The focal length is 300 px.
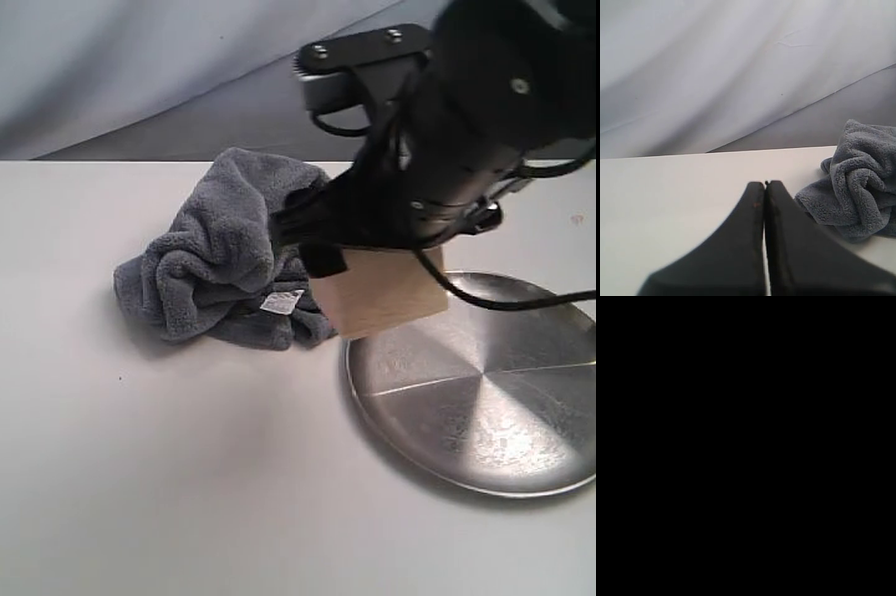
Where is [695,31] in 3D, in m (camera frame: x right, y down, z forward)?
(-0.105, -0.234, 0.605)

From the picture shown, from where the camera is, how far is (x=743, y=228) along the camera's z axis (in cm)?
8.2

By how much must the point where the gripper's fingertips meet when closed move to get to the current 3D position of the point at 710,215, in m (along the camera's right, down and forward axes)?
(-0.056, 0.061, 0.282)

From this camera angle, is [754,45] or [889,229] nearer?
[889,229]

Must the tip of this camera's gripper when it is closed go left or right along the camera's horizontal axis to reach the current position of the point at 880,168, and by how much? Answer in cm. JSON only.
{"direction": "right", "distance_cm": 13.0}

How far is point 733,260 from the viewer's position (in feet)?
0.211

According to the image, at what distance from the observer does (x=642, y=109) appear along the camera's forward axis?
67.1cm

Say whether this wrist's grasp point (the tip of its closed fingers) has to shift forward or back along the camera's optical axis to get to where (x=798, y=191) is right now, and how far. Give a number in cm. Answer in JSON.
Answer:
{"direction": "forward", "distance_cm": 27.4}

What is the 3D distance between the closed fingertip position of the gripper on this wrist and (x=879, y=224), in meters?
0.223

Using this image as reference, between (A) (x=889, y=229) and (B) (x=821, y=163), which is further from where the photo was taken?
(B) (x=821, y=163)

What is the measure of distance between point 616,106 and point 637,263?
41.3cm

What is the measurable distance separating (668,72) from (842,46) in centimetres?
38.7

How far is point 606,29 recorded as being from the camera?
0.572m

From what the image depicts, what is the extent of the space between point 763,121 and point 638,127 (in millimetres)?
286

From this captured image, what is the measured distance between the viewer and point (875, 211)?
300 mm

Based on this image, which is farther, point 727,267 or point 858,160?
point 858,160

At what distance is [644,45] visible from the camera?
60.0 centimetres

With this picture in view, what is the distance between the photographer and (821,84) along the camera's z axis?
2.325ft

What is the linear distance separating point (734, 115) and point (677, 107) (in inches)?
5.09

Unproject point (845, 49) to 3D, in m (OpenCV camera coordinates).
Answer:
(0.220, -0.223, 0.672)

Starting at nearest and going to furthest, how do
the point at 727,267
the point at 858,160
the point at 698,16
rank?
the point at 727,267 < the point at 858,160 < the point at 698,16

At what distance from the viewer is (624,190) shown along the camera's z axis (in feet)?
1.549

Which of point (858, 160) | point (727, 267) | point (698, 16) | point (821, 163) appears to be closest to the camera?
point (727, 267)

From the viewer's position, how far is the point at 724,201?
1.405 ft

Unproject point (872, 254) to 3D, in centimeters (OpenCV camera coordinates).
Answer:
(12.9, 11.0, 31.6)

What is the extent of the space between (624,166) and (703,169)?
141 mm

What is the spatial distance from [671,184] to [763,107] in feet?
1.057
